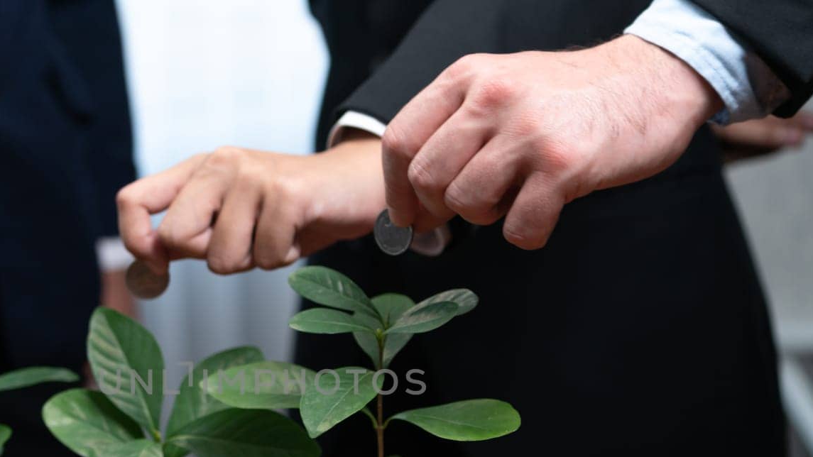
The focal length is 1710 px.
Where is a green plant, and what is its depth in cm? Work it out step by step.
Position in the image: (360, 382)
Edge pixels: (226, 372), (519, 420)
Apparent span = √((519 - 226)² + (420 - 372)²) = 297 px
Real span ≈ 14.2 cm
Depth = focal length · real span / apparent span = 1710 · 14.2 / 297 = 81.8 cm
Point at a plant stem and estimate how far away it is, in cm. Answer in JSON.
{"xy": [382, 428], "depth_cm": 82.5}
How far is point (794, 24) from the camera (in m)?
0.821
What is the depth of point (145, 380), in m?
0.900
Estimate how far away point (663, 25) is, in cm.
82.7
